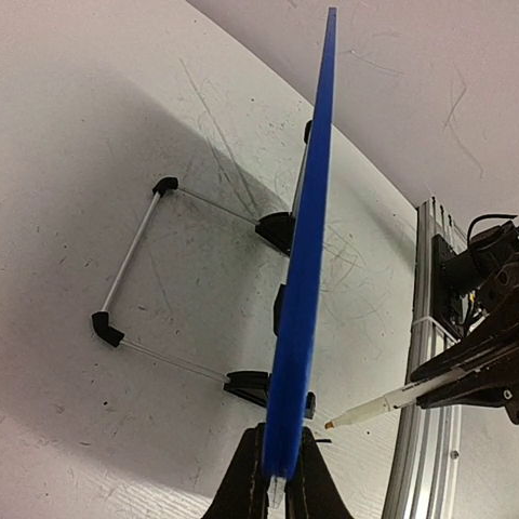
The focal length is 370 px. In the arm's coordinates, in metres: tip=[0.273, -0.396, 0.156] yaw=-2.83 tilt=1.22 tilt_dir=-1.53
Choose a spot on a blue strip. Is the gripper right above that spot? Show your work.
Blue strip: pixel (293, 348)
Going straight down, the gripper lands at: (133, 463)
Error right in the image ~ -0.027 m (as if seen from straight overhead; perspective puts the point's pixel right of the landing spot)
Error up in the image ~ 0.007 m
Image right, in the arm's axes = (cos(yaw), sin(yaw)) = (cos(-2.83), sin(-2.83)) = (-0.952, -0.307)
Image up, in the arm's axes = (-sin(yaw), cos(yaw)) = (0.307, -0.952)
Move = error right * image right + error up * image up = -0.027 * (-0.952, -0.307) + 0.007 * (0.307, -0.952) = (0.028, 0.002) m
Goal = tip + move = (0.273, -0.396) + (0.028, 0.002) = (0.301, -0.394) m
Distance to move = sqrt(0.028**2 + 0.002**2) = 0.028 m
Lined up (within 0.02 m)? 0.028 >= 0.02, so no
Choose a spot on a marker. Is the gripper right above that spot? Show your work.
Marker: pixel (406, 395)
Going straight down, the gripper lands at: (133, 463)
Error right in the image ~ 0.093 m
Error up in the image ~ 0.032 m
Image right, in the arm's axes = (cos(yaw), sin(yaw)) = (cos(-2.83), sin(-2.83)) = (-0.952, -0.307)
Image up, in the arm's axes = (-sin(yaw), cos(yaw)) = (0.307, -0.952)
Move = error right * image right + error up * image up = 0.093 * (-0.952, -0.307) + 0.032 * (0.307, -0.952) = (-0.079, -0.059) m
Goal = tip + move = (0.273, -0.396) + (-0.079, -0.059) = (0.194, -0.455) m
Distance to move = sqrt((-0.079)**2 + (-0.059)**2) = 0.099 m
Lined up (within 0.02 m)? 0.099 >= 0.02, so no
